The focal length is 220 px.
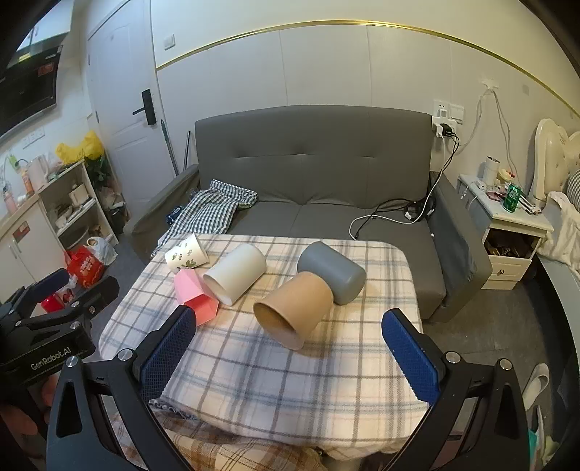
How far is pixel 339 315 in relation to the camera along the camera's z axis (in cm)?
34.2

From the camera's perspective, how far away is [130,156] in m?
1.343

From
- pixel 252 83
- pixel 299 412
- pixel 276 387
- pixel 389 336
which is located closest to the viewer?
pixel 389 336

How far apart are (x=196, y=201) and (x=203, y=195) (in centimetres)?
5.8

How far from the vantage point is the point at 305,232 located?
0.864 meters

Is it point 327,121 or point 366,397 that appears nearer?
point 366,397

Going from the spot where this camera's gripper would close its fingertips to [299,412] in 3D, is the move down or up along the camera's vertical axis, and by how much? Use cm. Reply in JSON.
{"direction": "down", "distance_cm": 17.9}

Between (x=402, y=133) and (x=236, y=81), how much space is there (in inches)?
32.58

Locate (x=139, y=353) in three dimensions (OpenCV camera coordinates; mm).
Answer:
(-57, 42, 63)

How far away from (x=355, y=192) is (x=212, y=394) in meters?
0.919

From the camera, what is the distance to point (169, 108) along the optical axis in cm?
103.9

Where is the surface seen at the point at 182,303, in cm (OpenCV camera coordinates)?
(-16.8, 9.3, 31.2)

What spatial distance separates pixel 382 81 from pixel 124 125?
68.03 inches

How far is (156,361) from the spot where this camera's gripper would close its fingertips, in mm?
83

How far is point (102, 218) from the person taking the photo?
138.4 cm

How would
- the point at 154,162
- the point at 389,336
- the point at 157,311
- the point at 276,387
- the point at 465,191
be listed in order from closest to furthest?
the point at 389,336 → the point at 276,387 → the point at 157,311 → the point at 465,191 → the point at 154,162

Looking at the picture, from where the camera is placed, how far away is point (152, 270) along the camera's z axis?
462 millimetres

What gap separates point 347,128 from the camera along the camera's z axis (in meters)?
0.823

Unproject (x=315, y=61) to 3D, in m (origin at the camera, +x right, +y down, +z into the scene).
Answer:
(0.113, -0.814, 0.752)

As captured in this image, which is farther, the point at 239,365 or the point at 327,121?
the point at 327,121

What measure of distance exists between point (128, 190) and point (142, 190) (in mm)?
222

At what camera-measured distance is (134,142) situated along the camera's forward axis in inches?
49.47

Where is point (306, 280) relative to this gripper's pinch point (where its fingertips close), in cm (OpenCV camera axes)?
(2.2, 1.6, 18.2)

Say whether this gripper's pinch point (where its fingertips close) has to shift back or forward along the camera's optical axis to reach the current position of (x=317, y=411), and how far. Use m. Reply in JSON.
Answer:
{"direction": "forward", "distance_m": 0.094}

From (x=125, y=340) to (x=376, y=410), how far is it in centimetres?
43.6

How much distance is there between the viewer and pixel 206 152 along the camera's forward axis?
1056 mm
